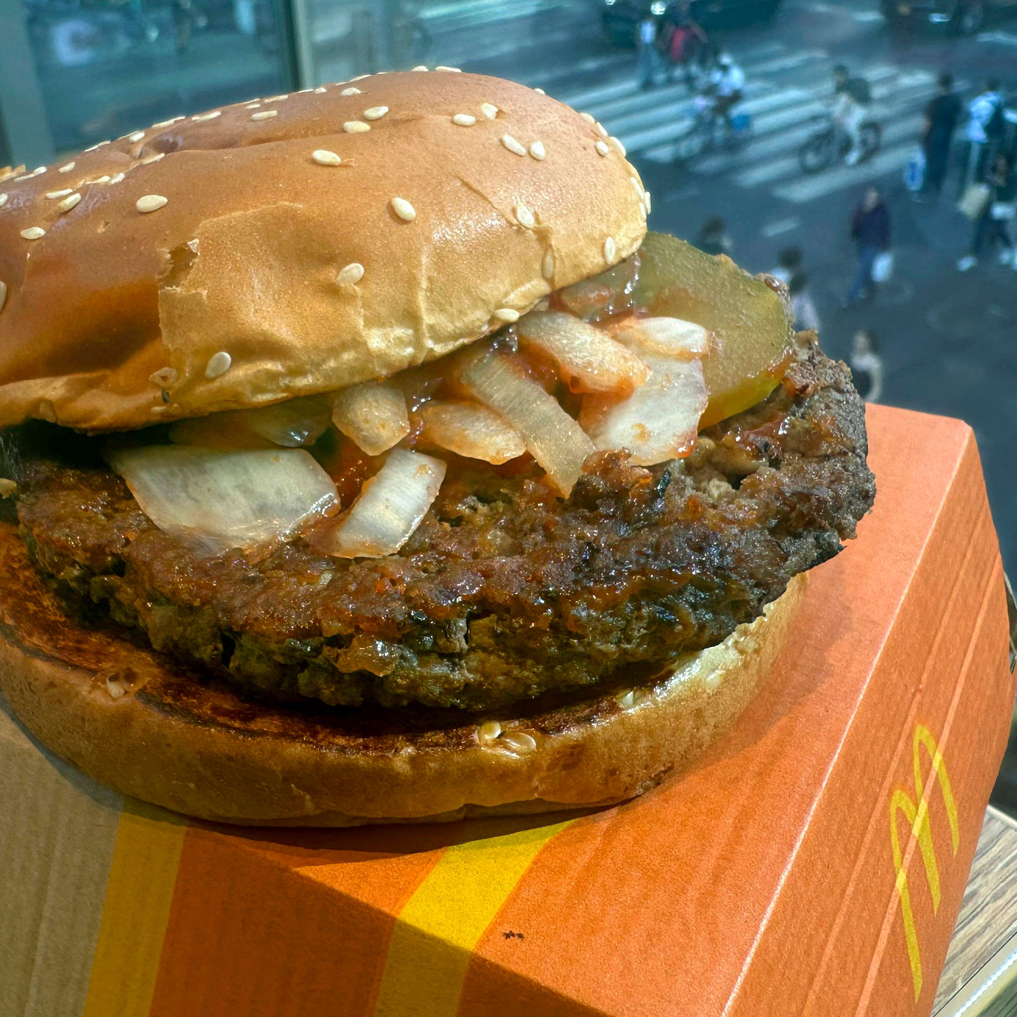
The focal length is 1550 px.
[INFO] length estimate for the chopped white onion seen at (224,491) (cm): 2.6
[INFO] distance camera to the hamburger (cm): 18.0
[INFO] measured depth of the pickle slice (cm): 19.7
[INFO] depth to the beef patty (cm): 16.9
